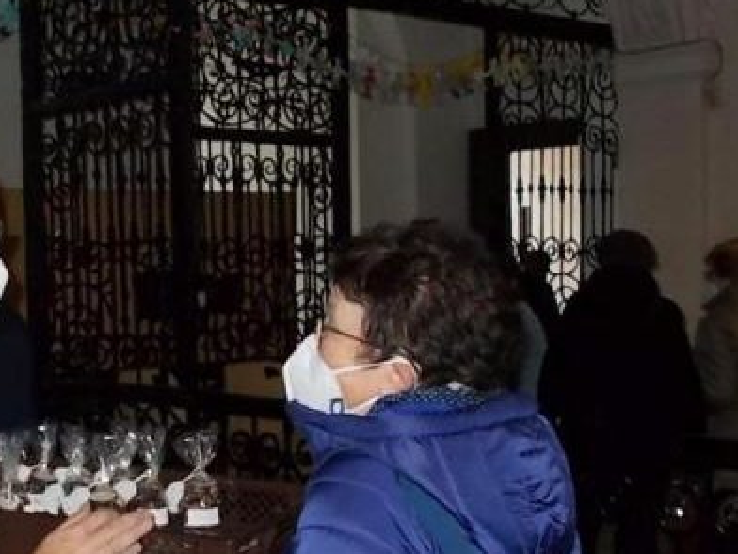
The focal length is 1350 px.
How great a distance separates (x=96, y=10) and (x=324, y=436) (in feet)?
14.3

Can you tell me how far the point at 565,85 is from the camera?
9539 mm

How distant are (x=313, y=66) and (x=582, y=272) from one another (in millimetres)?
3450

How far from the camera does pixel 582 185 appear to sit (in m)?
9.38

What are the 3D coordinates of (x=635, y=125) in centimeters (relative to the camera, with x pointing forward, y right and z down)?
(892, 169, -96)

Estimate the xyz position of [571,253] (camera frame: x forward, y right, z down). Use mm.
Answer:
(9381, 1361, -152)

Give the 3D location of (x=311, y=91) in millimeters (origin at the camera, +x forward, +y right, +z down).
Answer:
(7542, -324, -1022)

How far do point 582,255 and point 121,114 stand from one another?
437cm

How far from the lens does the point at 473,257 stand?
6.01ft

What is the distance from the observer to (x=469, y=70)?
8.10 metres

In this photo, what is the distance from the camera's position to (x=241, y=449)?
18.3 ft

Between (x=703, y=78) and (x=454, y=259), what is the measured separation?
7177 millimetres

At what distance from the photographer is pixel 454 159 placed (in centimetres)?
1182

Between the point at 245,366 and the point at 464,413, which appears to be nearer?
the point at 464,413

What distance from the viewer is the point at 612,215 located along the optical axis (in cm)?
942

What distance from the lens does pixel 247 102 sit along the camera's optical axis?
7668 millimetres

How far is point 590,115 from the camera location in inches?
368

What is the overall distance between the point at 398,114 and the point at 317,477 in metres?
10.4

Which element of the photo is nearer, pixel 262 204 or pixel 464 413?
pixel 464 413

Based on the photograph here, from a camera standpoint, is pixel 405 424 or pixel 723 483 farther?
pixel 723 483

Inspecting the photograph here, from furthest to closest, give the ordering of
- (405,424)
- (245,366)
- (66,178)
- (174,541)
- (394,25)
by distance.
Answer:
(394,25)
(245,366)
(66,178)
(174,541)
(405,424)

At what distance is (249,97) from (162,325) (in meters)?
2.27

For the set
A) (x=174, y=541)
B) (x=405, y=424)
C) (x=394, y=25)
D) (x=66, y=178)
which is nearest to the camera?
(x=405, y=424)
